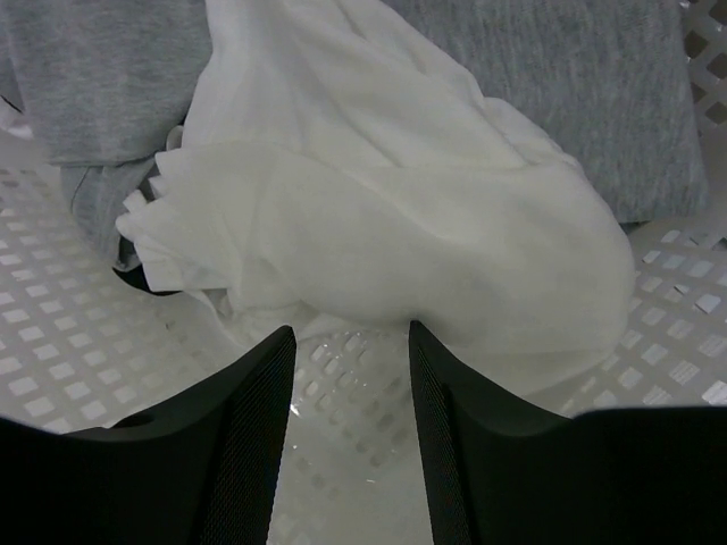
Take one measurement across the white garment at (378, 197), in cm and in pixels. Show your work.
Physical size ~ 16.6 cm
Opposite edges: (186, 120), (628, 298)
Apparent size = sqrt((628 - 186)**2 + (298 - 120)**2) = 476 px
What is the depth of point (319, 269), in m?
0.151
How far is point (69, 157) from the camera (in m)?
0.205
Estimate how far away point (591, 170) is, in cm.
14.1
